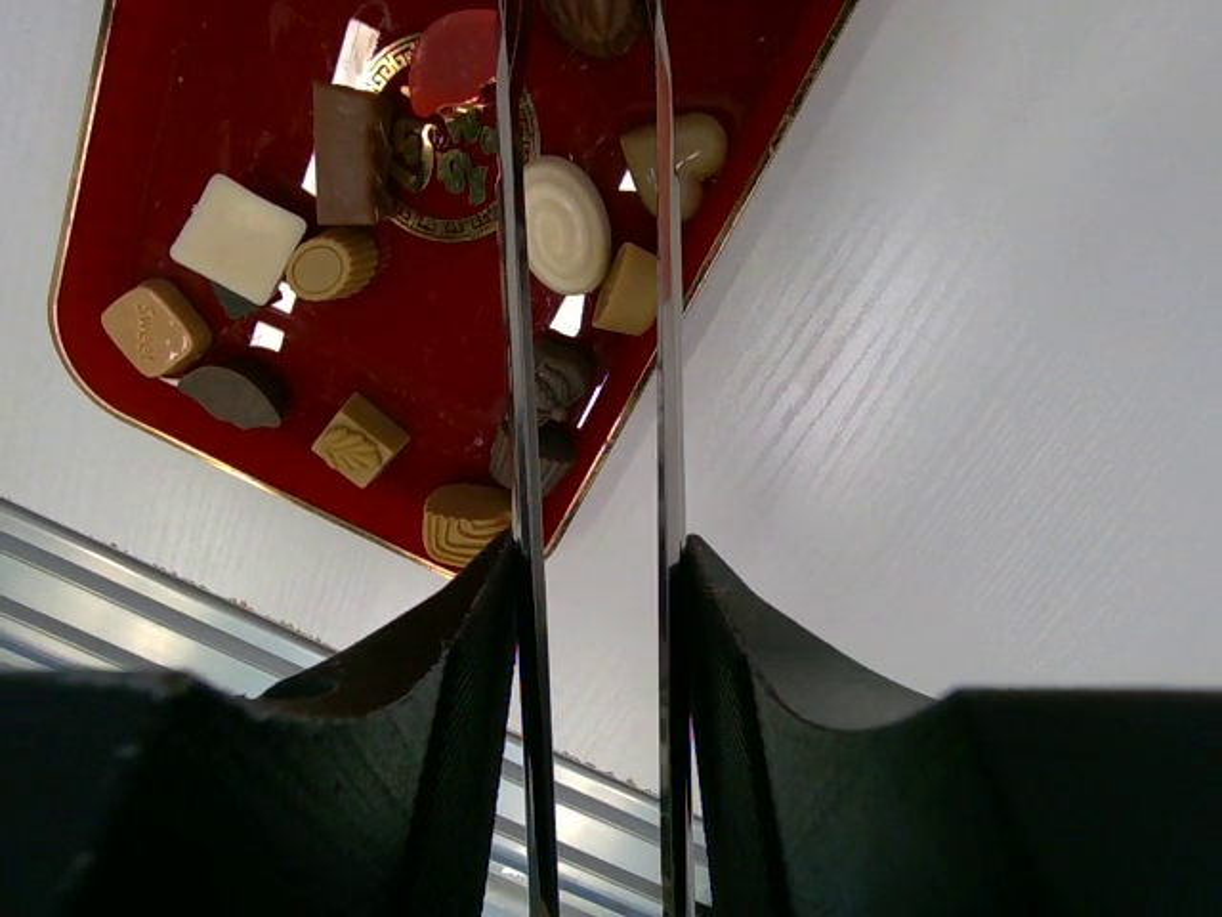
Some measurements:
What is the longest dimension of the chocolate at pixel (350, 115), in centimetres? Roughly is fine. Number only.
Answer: 3
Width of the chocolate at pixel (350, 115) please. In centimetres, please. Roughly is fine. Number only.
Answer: 2
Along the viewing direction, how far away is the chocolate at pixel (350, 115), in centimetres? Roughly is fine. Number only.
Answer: 19
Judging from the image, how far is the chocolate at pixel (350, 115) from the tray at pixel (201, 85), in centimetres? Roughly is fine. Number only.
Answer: 5
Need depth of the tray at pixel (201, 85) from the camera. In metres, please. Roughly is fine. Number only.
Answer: 0.21
